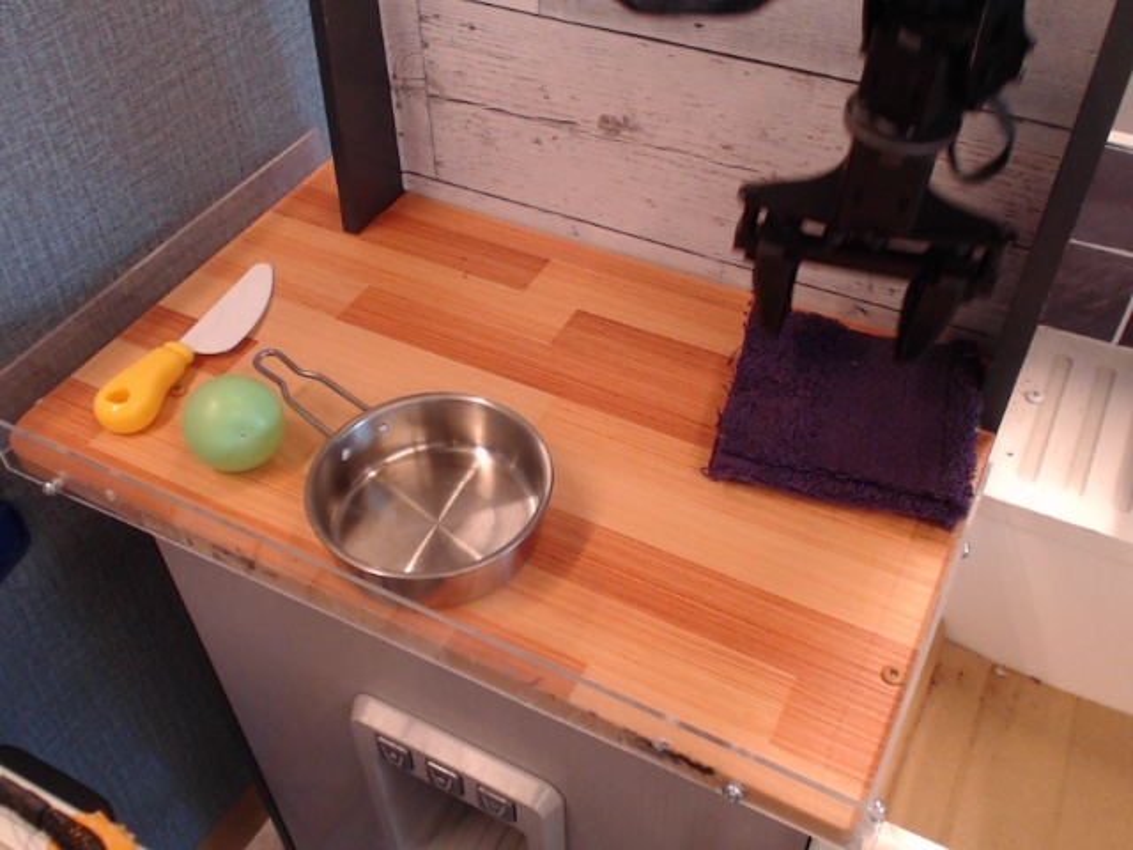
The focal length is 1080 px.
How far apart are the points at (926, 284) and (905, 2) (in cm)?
10.6
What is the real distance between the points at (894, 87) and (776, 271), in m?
0.090
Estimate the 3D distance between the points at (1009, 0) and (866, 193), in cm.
8.3
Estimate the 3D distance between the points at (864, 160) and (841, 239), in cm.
5.0
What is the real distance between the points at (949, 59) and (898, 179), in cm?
5.1
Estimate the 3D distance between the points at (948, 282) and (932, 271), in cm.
0.9
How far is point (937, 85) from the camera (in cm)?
35.3
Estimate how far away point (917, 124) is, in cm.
36.5
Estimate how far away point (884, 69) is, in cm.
36.3
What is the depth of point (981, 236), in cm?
40.6
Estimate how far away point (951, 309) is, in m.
0.420
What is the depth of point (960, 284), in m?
0.412
